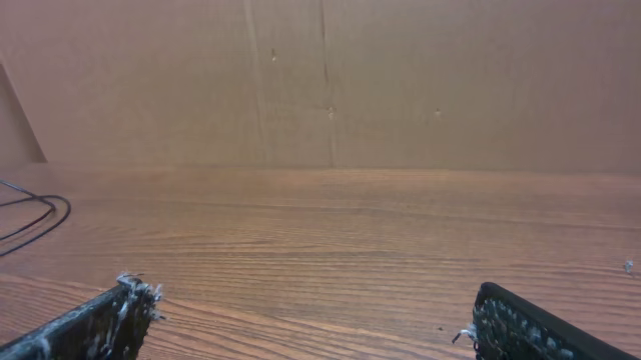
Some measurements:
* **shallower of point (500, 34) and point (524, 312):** Point (524, 312)
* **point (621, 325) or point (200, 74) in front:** Point (621, 325)
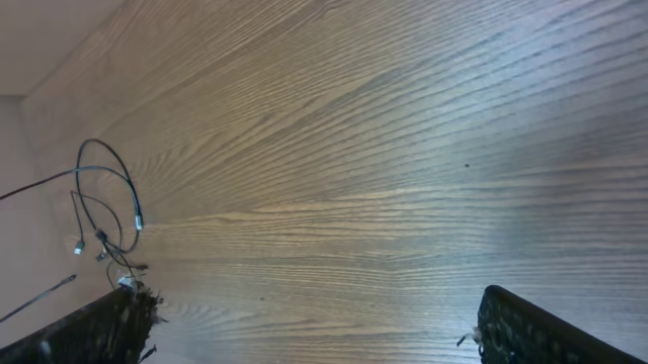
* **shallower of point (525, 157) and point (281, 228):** Point (525, 157)
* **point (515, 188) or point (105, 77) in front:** Point (515, 188)
